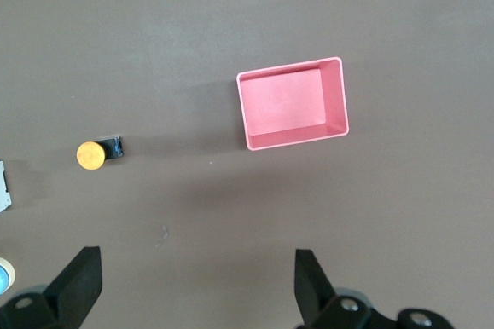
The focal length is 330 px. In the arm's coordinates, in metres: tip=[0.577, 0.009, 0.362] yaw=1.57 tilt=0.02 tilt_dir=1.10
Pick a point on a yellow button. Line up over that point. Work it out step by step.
Yellow button: at (90, 153)
Going straight down, the gripper lands at: (210, 147)
Offset right in the picture ≈ -0.157 m
Offset up in the picture ≈ 0.007 m
Picture right, in the arm's axes = (cos(yaw), sin(yaw)) = (cos(1.57), sin(1.57)) = (0.001, 1.000)
Picture up, in the arm's axes = (-sin(yaw), cos(yaw)) = (-1.000, 0.001)
Move = offset right × picture right + offset up × picture up = -0.157 × (0.001, 1.000) + 0.007 × (-1.000, 0.001) = (-0.007, -0.157) m
New position = tip + move = (0.577, 0.009) + (-0.007, -0.157) = (0.570, -0.148) m
Distance to move = √((-0.007)² + (-0.157)²) = 0.157 m
Lined up before moving (within 0.02 m)? 0.157 ≥ 0.02, so no
